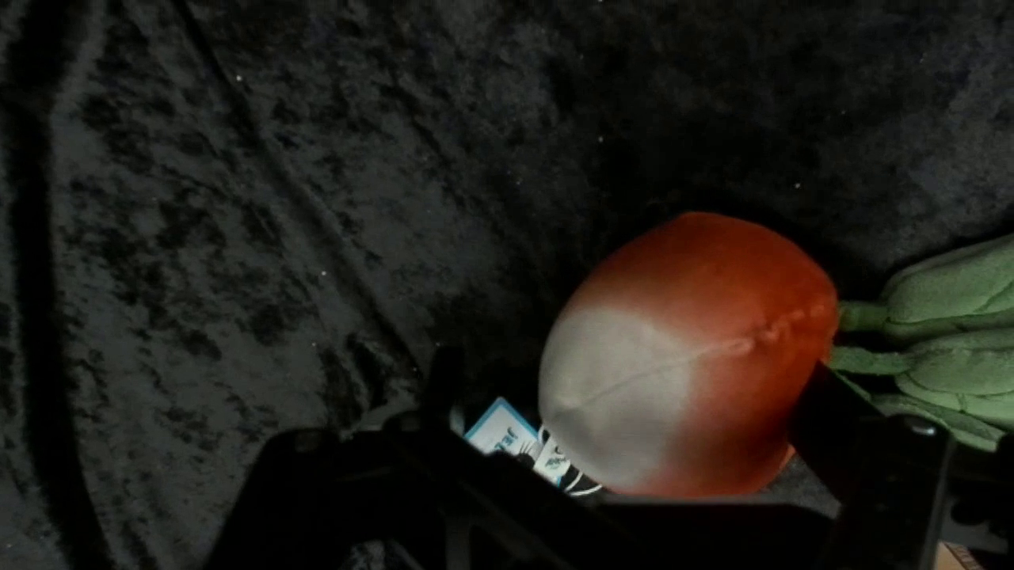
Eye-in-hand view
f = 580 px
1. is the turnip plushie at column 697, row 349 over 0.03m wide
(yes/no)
yes
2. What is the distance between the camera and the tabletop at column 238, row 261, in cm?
18.6cm or so.
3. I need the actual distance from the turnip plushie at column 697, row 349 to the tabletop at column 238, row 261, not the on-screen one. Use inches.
Estimated: 5.6in.
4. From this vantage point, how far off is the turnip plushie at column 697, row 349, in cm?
I'd say 13.2cm.
